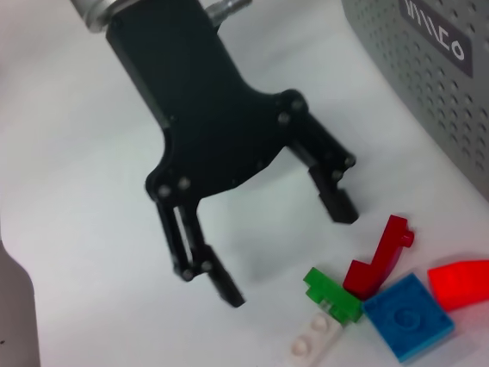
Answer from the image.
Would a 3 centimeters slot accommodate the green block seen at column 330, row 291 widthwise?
Yes
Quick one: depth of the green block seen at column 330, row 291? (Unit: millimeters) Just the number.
275
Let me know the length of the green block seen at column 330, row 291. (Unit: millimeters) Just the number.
34
